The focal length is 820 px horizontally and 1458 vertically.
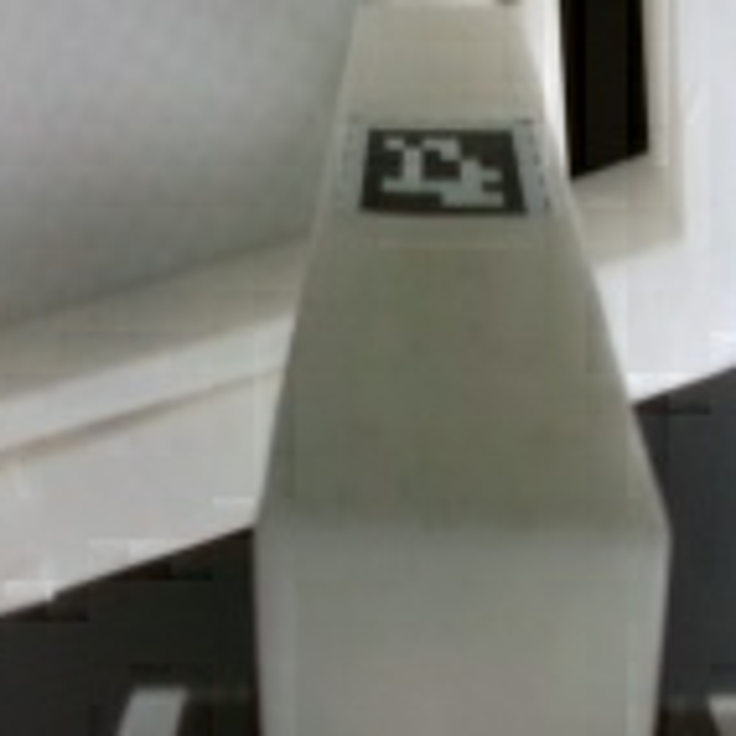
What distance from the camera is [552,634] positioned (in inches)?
2.57

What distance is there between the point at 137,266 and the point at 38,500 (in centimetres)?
3.9

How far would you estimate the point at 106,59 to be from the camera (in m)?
0.196

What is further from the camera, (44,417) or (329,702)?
(44,417)

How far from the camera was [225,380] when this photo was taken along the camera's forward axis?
0.612ft

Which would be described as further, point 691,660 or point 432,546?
point 691,660

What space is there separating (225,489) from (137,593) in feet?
0.203

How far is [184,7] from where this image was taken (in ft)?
0.630

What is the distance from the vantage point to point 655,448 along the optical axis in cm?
22.1

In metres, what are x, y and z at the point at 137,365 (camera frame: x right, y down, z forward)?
(-0.052, 0.000, 0.187)

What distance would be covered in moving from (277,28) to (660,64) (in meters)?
0.087

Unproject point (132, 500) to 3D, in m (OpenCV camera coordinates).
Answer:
(-0.056, 0.018, 0.196)

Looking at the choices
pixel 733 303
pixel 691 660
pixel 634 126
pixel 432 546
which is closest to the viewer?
pixel 432 546

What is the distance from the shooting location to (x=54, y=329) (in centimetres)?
20.5

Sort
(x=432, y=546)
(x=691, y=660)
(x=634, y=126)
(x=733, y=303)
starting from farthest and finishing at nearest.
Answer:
(x=691, y=660) > (x=634, y=126) > (x=733, y=303) > (x=432, y=546)

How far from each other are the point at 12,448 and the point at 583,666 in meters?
0.163

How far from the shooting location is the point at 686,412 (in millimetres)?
218

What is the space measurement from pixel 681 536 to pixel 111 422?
0.152 m

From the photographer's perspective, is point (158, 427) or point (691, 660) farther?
point (691, 660)

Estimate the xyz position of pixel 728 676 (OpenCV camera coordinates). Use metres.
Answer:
(0.105, 0.051, 0.240)

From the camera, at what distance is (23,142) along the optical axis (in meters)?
0.202

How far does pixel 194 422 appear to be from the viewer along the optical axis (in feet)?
0.623
